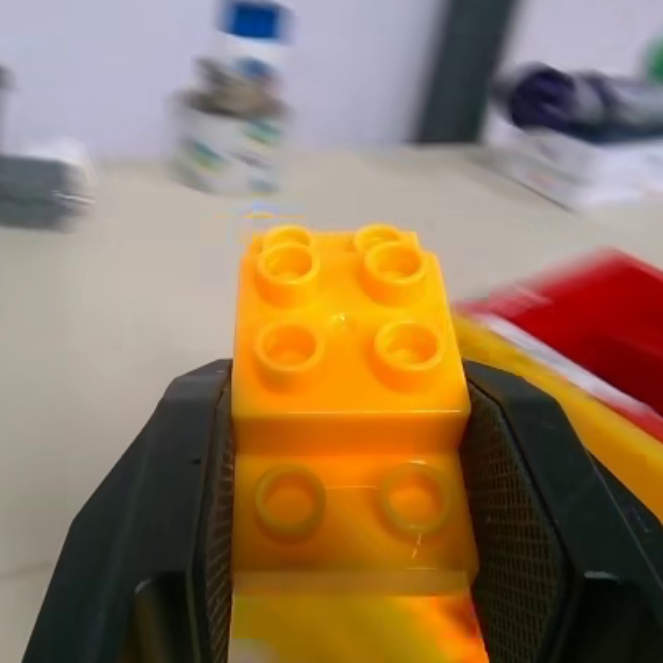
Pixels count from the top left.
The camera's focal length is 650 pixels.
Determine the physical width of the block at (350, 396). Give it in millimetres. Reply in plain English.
The breadth of the block at (350, 396) is about 30 millimetres.
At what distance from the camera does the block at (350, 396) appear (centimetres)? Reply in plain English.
From where the picture was taken, the block at (350, 396) is about 8.5 centimetres away.
